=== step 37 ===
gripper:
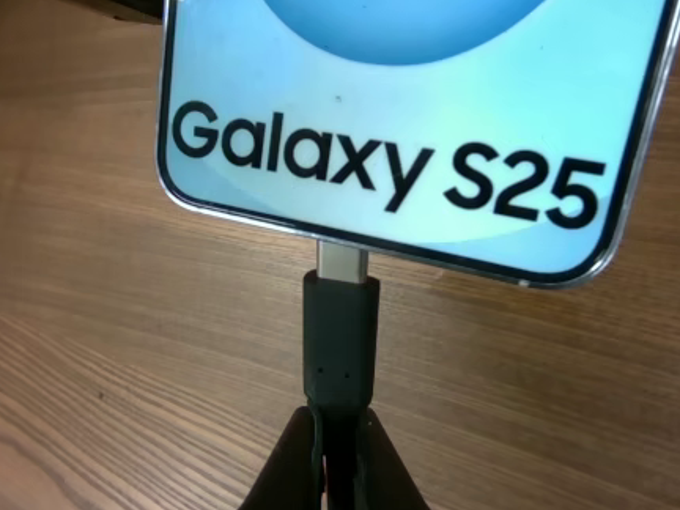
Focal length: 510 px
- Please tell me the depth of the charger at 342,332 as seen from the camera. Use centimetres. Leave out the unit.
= 8.6
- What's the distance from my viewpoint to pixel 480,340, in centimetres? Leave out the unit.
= 31.4
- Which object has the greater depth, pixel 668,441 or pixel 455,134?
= pixel 668,441
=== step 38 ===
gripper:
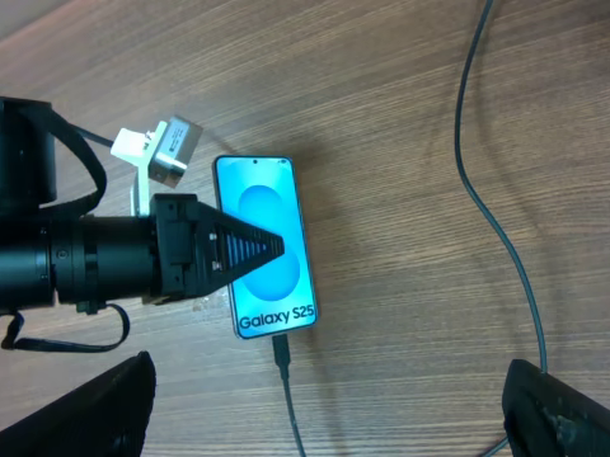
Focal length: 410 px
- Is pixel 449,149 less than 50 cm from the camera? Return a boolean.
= true
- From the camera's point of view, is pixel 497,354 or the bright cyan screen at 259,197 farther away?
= bright cyan screen at 259,197
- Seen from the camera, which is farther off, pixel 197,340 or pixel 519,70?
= pixel 197,340
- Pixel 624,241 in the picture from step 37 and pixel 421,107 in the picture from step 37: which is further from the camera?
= pixel 624,241 in the picture from step 37
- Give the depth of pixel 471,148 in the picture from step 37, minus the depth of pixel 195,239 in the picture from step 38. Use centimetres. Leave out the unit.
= -18.7
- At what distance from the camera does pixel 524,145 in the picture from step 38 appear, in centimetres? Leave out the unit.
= 29.1
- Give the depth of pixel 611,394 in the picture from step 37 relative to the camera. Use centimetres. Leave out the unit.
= 27.9
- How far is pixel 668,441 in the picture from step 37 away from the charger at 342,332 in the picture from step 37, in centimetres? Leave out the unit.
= 26.1
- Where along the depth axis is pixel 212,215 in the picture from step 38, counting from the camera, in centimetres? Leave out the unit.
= 27.2
